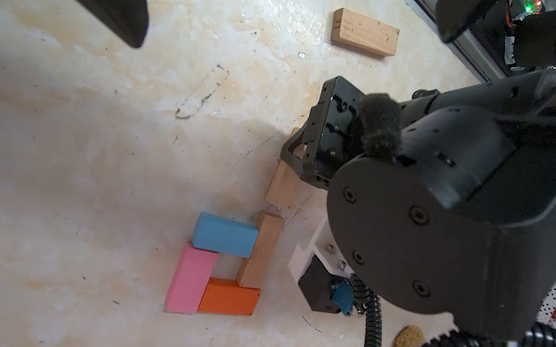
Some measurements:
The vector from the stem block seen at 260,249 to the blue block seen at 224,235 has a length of 4.4 centimetres.
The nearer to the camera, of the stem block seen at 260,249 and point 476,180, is point 476,180.
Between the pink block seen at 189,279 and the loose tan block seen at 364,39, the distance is 27.5 centimetres.
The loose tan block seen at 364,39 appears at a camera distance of 29.5 centimetres.
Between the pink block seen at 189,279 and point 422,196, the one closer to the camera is point 422,196.
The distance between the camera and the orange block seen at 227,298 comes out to 29.5 centimetres.
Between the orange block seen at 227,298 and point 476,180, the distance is 26.5 centimetres.
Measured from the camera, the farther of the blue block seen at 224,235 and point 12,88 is the blue block seen at 224,235.
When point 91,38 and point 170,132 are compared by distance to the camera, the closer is point 91,38.
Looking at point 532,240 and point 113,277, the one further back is point 113,277.
